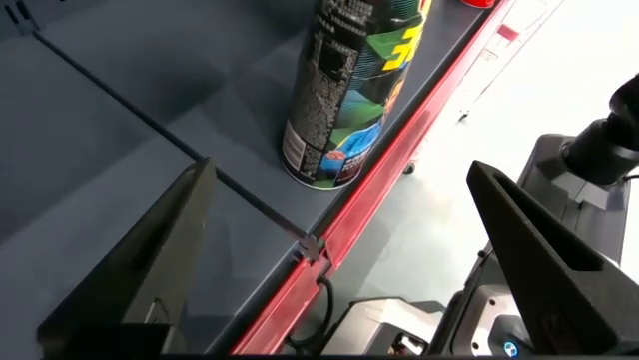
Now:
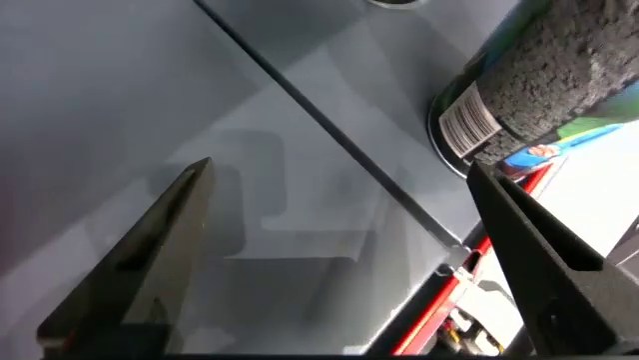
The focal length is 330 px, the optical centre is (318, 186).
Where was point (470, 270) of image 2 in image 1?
[317, 251]
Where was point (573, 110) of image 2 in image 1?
[327, 125]
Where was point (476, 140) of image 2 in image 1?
[299, 155]
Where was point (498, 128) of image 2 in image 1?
[304, 144]
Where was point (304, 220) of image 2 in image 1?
hidden
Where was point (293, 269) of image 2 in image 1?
hidden
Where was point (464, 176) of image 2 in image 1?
[307, 185]
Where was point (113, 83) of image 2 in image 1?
[18, 146]
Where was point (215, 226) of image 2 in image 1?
[109, 244]
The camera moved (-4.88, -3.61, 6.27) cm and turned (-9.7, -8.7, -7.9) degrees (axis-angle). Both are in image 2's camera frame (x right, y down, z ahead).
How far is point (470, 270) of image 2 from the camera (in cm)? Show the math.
In image 1: (317, 251)
Lens distortion: small
With the camera's turn undone = (317, 251) rotated by (9.7, 8.7, 7.9) degrees = (362, 197)
Disparity in x = 362 − 470 = -108 px
Pixels from centre = 362 − 318 = 44 px
Depth = (focal length × move right − pixels from centre × move ahead) / disparity = (330 × (-4.88) − 44 × 6.27) / (-108) = (-1610.4 − 275.88) / (-108) = -1886.28 / (-108) = 17.5 cm
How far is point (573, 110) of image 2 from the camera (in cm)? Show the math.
In image 1: (327, 125)
Lens distortion: small
With the camera's turn undone = (327, 125) rotated by (9.7, 8.7, 7.9) degrees = (392, 69)
Disparity in x = 392 − 573 = -181 px
Pixels from centre = 392 − 318 = 74 px
Depth = (focal length × move right − pixels from centre × move ahead) / disparity = (330 × (-4.88) − 74 × 6.27) / (-181) = (-1610.4 − 463.98) / (-181) = -2074.38 / (-181) = 11.5 cm
